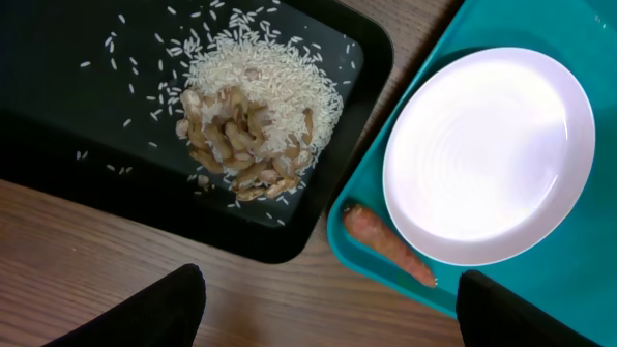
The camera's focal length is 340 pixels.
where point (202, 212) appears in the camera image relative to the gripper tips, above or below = above
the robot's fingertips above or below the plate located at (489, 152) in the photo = below
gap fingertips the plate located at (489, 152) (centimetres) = 23.9
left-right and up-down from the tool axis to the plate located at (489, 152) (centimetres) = right 13.5; down 4.6
